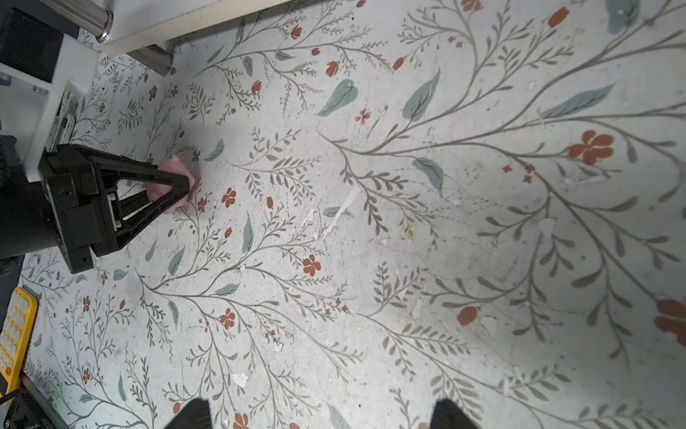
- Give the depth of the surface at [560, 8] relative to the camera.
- It's about 179 millimeters away.
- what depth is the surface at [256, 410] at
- The camera is 218 millimeters from the surface at [256, 410].
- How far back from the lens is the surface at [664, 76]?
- Looks like 153 millimeters.
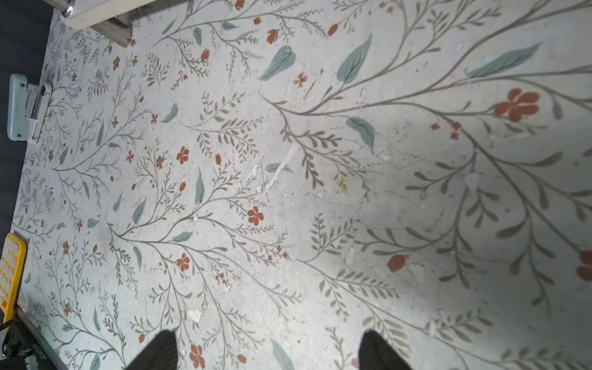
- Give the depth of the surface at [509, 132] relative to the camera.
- It's about 143 millimeters away.
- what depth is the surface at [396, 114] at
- The camera is 168 millimeters from the surface at [396, 114].
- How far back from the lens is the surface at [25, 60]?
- Looks like 500 millimeters.
